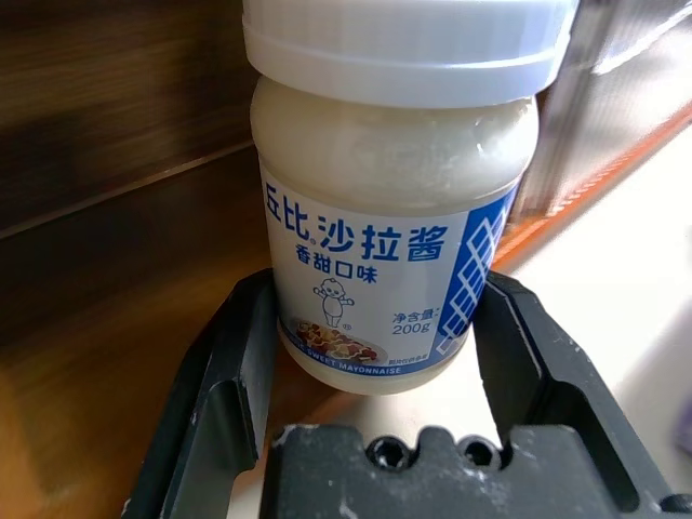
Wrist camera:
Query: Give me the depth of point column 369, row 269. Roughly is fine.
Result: ~77 millimeters
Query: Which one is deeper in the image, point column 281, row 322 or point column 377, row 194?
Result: point column 281, row 322
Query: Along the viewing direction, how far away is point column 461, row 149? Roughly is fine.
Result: ~65 millimeters
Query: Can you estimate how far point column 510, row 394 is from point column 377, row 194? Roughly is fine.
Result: ~49 millimeters
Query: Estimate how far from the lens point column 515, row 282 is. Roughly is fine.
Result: ~95 millimeters
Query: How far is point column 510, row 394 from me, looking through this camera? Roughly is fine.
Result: ~84 millimeters
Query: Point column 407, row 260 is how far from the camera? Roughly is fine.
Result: ~75 millimeters
